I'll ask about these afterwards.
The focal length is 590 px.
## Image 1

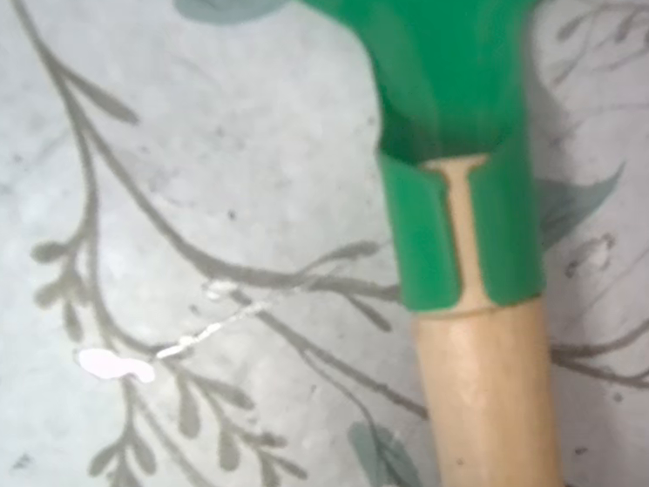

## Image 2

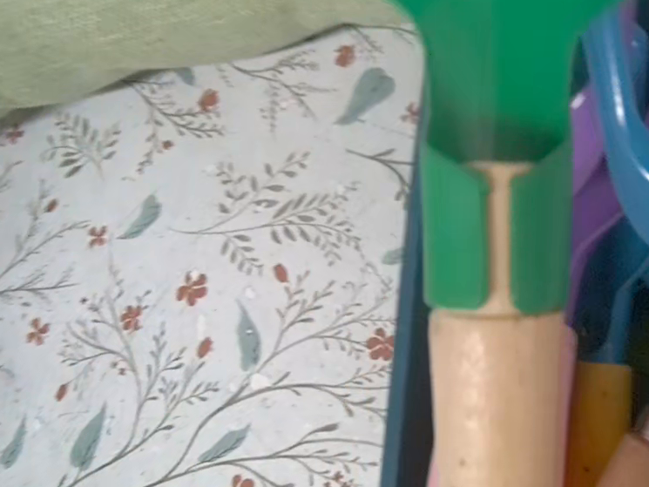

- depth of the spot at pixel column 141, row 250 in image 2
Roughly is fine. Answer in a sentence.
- In camera coordinates, the spot at pixel column 141, row 250 in image 2 has a depth of 34 cm.
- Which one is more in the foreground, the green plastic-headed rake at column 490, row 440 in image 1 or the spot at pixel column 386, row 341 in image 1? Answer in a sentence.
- When the green plastic-headed rake at column 490, row 440 in image 1 and the spot at pixel column 386, row 341 in image 1 are compared by distance to the camera, the closer is the green plastic-headed rake at column 490, row 440 in image 1.
